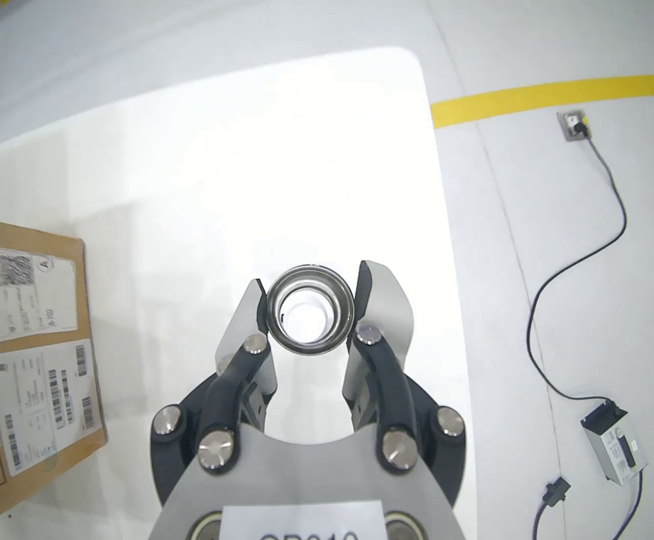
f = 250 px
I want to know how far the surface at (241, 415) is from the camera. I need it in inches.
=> 2.9
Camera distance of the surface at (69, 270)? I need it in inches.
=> 9.1
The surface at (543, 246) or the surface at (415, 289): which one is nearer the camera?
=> surface at (415, 289)
